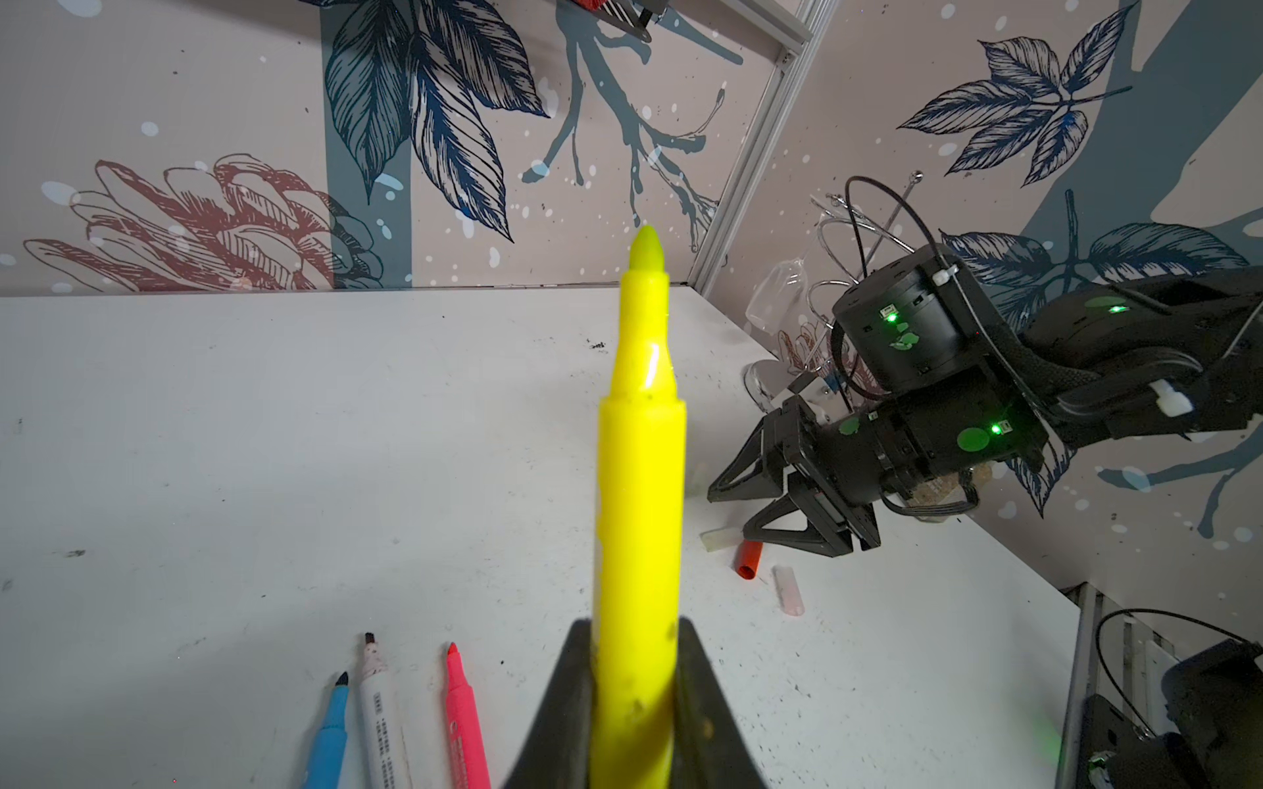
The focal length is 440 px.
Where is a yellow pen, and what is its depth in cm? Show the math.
Location: (642, 429)
Edges: (597, 506), (681, 509)
Span in the image = √((681 − 597)² + (509 − 506)²) = 84 px
Real span ≈ 1.3 cm
Distance = focal length × real span ÷ span in the image = 440 × 1.3 ÷ 84 = 6.8 cm
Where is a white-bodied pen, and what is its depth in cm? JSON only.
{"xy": [383, 730], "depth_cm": 22.0}
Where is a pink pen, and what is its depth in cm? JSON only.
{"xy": [467, 711], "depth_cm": 24.1}
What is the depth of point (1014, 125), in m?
0.547
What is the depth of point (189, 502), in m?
0.282
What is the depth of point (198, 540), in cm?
26.9
